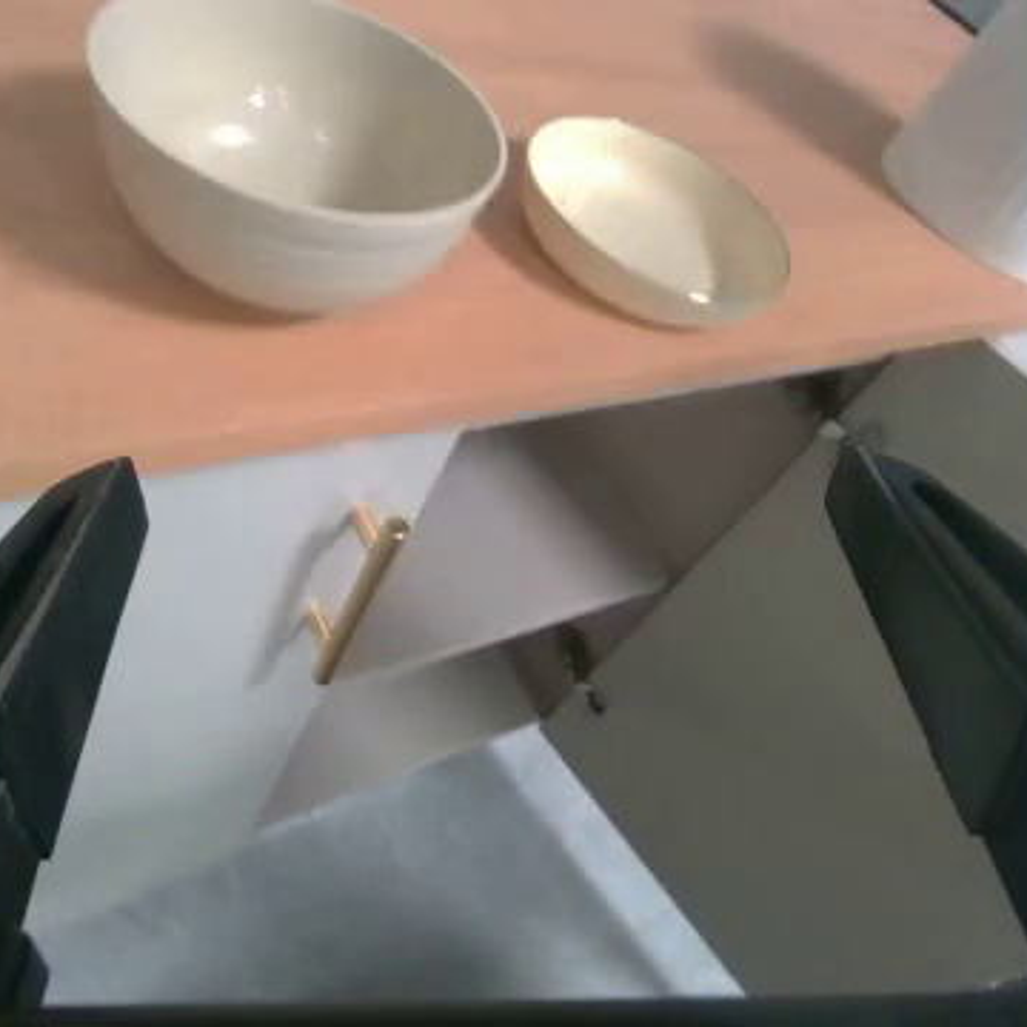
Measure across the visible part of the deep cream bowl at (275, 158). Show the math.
Physical size ≈ 13.7 cm
Edge pixels: (106, 158), (506, 158)
Size in the image = 506 − 106 = 400 px
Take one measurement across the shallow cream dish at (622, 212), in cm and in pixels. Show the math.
Physical size ≈ 13.9 cm
Edge pixels: (524, 159), (774, 296)
Size in the image = √((774 − 524)² + (296 − 159)²) = 285 px
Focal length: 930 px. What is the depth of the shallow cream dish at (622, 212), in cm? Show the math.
Depth = focal length × physical size ÷ size in the image = 930 × 13.9 ÷ 285 = 45.4 cm
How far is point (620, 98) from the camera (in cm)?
55.0
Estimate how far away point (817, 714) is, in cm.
77.3
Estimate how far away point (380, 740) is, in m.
0.988
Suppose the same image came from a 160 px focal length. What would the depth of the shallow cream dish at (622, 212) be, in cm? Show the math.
Depth = focal length × physical size ÷ size in the image = 160 × 13.9 ÷ 285 = 7.8 cm
